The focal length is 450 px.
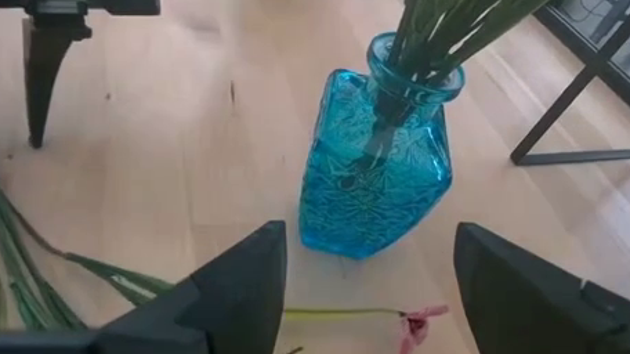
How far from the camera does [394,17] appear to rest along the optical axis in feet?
1.71

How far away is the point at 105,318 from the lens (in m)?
0.21

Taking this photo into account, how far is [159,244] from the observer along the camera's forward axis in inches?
9.75

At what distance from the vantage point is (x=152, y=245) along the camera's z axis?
0.25 meters

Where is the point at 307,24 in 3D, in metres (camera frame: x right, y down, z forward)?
(-0.007, -0.156, 0.455)

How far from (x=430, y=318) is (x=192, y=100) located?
0.22 m

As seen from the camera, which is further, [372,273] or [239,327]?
[372,273]

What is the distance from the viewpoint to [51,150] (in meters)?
0.27

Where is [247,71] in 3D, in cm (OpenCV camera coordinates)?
(-5.6, -8.9, 37.7)

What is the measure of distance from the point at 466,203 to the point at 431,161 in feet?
0.48

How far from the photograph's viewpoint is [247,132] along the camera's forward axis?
0.33 m

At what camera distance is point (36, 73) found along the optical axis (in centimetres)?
25.3

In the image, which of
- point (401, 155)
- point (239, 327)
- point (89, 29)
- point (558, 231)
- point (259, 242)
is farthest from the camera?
point (558, 231)

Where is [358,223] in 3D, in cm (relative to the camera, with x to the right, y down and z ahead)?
(2.3, 2.4, 23.8)

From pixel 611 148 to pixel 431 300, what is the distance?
31.0cm

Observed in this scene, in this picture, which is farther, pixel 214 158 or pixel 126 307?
pixel 214 158

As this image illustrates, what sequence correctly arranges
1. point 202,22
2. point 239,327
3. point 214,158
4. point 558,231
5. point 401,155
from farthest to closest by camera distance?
1. point 202,22
2. point 558,231
3. point 214,158
4. point 401,155
5. point 239,327

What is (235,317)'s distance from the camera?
2.71 inches

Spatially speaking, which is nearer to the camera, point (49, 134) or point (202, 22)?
point (49, 134)

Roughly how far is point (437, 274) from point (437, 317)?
30 mm

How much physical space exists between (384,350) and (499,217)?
6.01 inches

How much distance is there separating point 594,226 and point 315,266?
0.24 meters

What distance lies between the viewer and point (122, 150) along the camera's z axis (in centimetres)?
28.5
